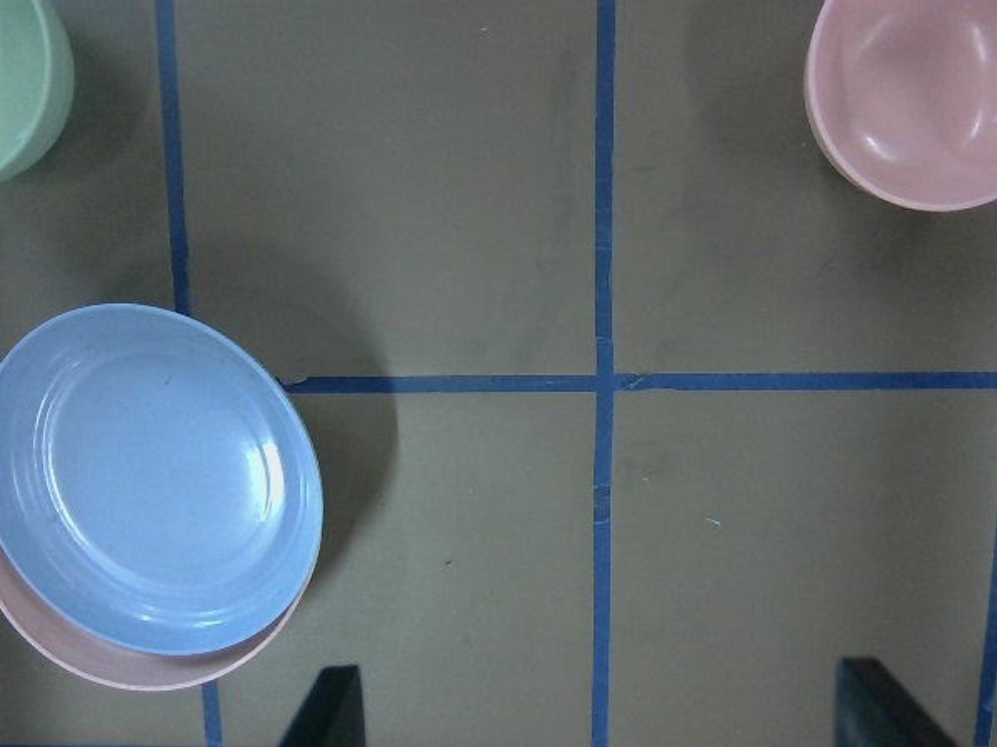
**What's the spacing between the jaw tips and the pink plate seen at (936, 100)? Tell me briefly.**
About 39 centimetres.

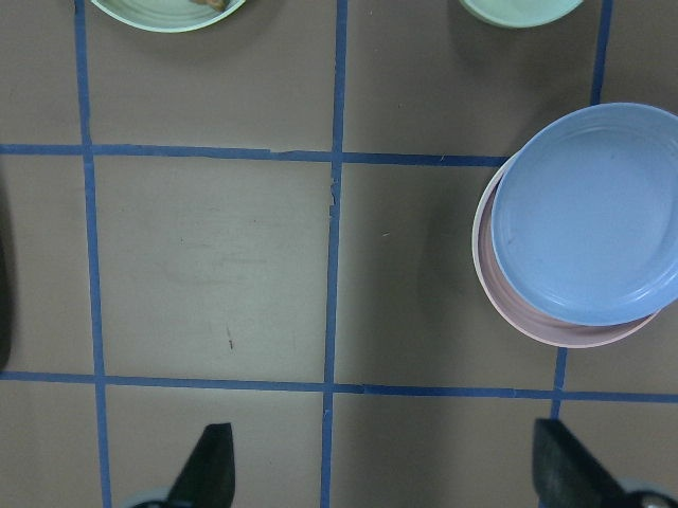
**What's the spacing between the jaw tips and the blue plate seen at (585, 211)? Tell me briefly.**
About 40 centimetres.

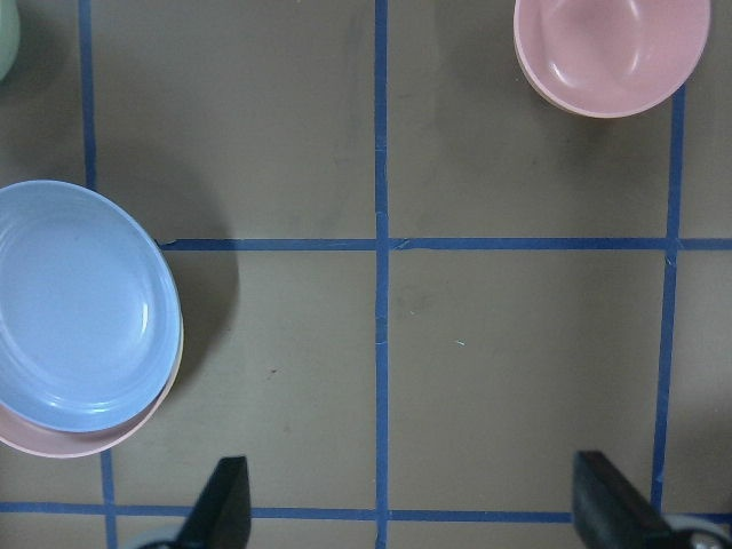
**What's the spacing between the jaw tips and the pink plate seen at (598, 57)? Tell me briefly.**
About 38 centimetres.

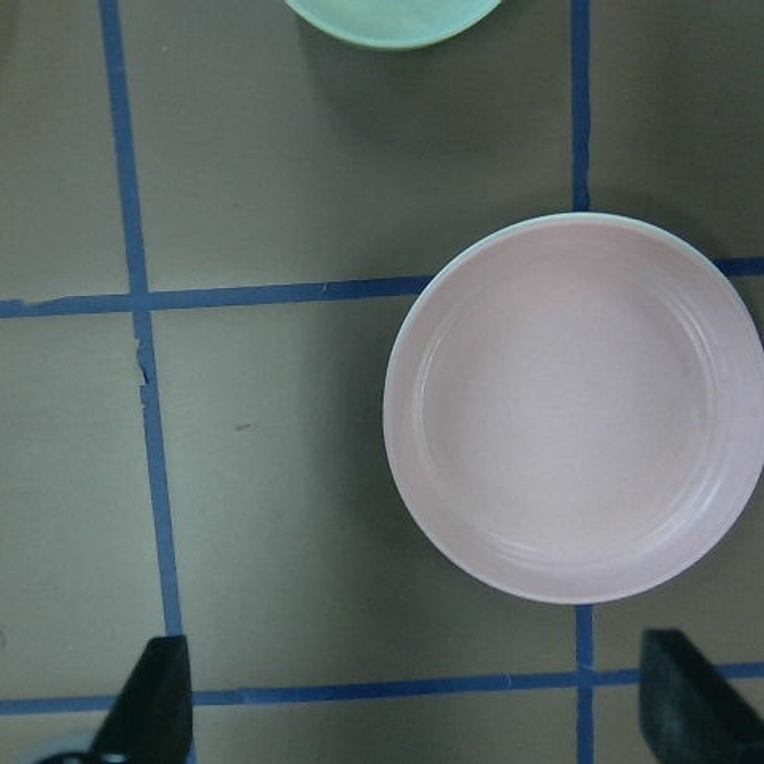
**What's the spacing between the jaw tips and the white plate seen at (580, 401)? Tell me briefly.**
About 28 centimetres.

